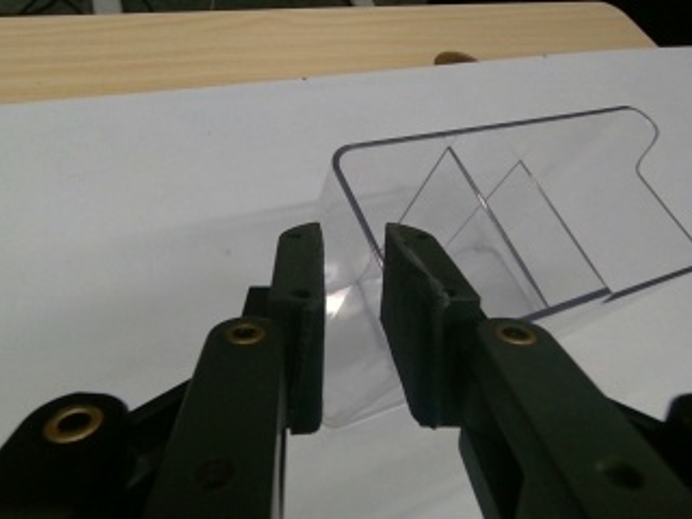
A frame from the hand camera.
Operator: depth of the spot at pixel column 305, row 472
Give it in m. A rough figure will do. Reply in plain English.
Robot: The spot at pixel column 305, row 472 appears at a camera distance of 0.18 m.
Operator: The spot at pixel column 98, row 182 — depth in m? A rough figure will do. Reply in plain English.
Robot: From the look of it, the spot at pixel column 98, row 182 is 0.22 m from the camera.
Operator: Distance of the spot at pixel column 664, row 349 relative to the spot at pixel column 394, row 113 in m? A rough figure will do. Reply in plain English.
Robot: Measured in 3D, the distance from the spot at pixel column 394, row 113 to the spot at pixel column 664, row 349 is 0.20 m.
